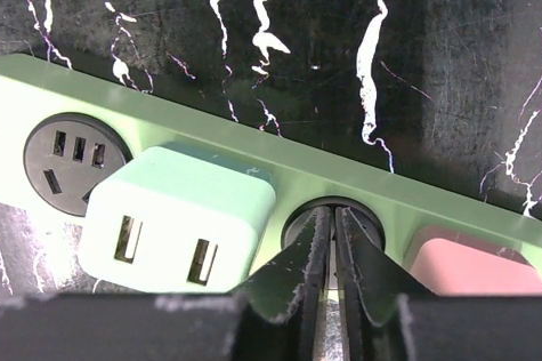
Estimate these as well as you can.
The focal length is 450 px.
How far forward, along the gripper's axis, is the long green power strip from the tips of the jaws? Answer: 2.5 cm
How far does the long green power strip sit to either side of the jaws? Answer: left by 9.9 cm
